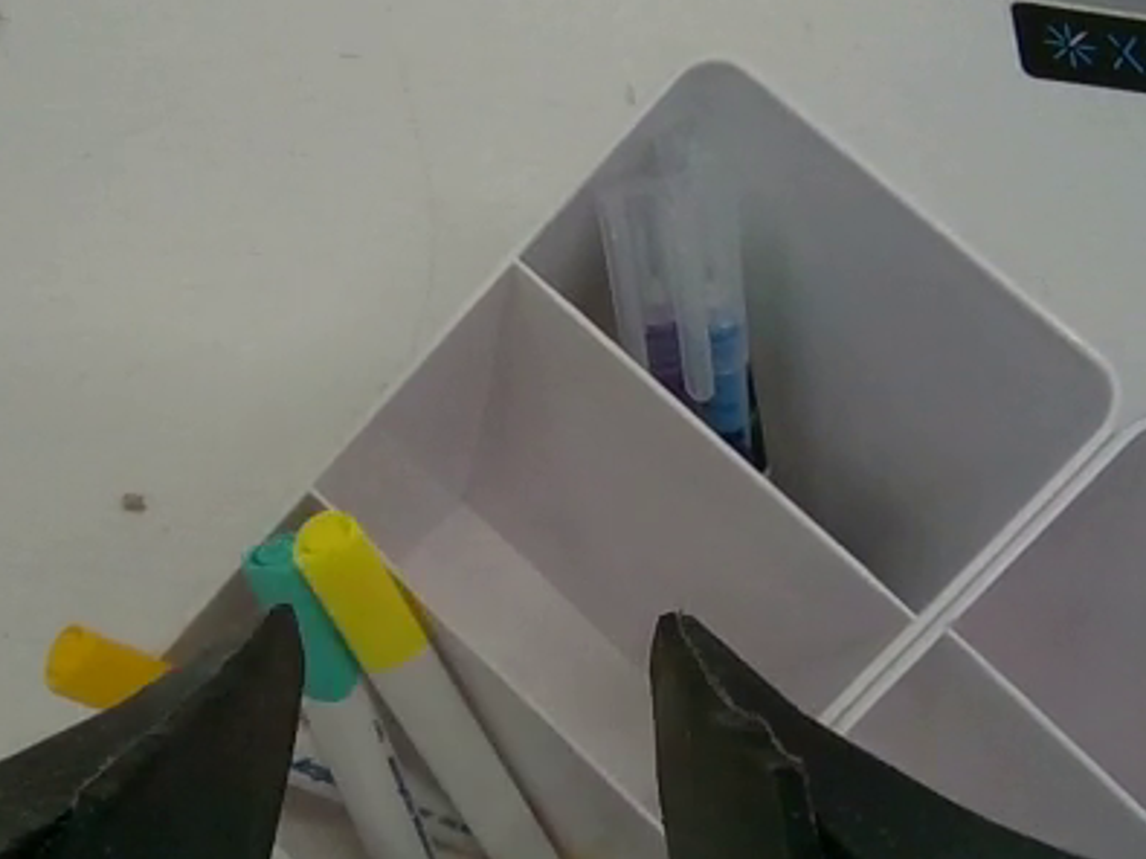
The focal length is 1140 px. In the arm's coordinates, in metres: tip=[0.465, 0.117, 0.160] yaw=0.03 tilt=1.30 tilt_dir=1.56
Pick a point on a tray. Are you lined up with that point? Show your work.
Tray: at (912, 233)
Where the gripper would land if lowered vertically: (439, 752)
Gap right in the image: about 0.074 m
Gap up in the image: about 0.078 m
Image right, in the arm's axes = (cos(yaw), sin(yaw)) = (cos(0.03), sin(0.03)) = (1.000, 0.030)
Image up, in the arm's axes = (-sin(yaw), cos(yaw)) = (-0.030, 1.000)
Move = gap right * image right + gap up * image up = 0.074 * (1.000, 0.030) + 0.078 * (-0.030, 1.000) = (0.072, 0.080) m
New position = tip + move = (0.465, 0.117) + (0.072, 0.080) = (0.537, 0.197) m
Distance to move = sqrt(0.072^2 + 0.080^2) = 0.108 m
Lined up (within 0.02 m)? 0.108 >= 0.02, so no
